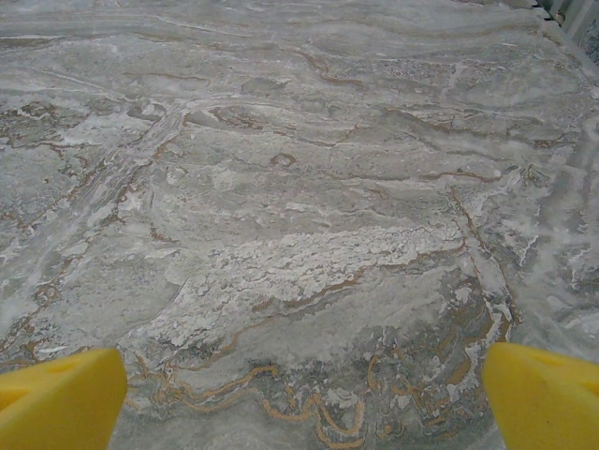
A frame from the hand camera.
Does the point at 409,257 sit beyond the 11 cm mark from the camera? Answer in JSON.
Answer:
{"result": true}
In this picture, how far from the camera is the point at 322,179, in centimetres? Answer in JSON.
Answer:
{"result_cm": 20.4}
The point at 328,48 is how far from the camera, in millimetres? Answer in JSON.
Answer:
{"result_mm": 292}
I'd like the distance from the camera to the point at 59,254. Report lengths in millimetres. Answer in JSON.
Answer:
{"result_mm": 174}
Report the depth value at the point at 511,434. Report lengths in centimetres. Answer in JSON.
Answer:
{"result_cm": 8.4}
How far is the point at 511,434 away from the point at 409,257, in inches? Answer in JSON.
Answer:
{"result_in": 3.7}
